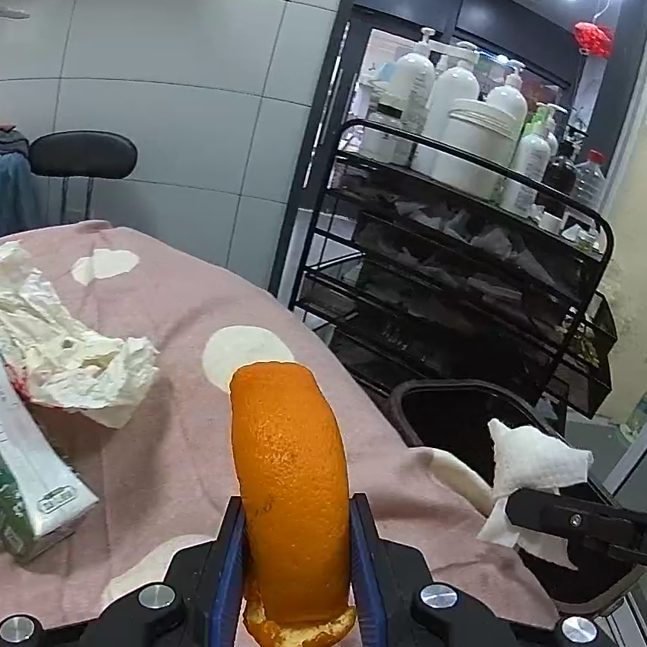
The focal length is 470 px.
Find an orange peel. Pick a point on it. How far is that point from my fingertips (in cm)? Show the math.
Where the fingertips would meet: at (299, 512), depth ≈ 13.1 cm
Orange peel: at (291, 482), depth ≈ 10.8 cm
Forward = object depth - fingertip depth = 10.8 - 13.1 = -2.3 cm
Right of the fingertips ≈ -0.2 cm
Down from the fingertips ≈ -1.3 cm
Straight-line distance = sqrt(forward^2 + right^2 + down^2) = sqrt((-2.3)^2 + (-0.2)^2 + (-1.3)^2) = 2.6 cm
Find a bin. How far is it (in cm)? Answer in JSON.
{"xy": [420, 397], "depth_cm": 48.9}
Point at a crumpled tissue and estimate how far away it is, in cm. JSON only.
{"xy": [46, 334], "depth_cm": 26.8}
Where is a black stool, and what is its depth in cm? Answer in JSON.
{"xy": [80, 157], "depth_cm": 102.6}
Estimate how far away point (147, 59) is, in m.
0.985
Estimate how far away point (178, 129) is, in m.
1.116
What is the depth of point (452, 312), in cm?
76.0
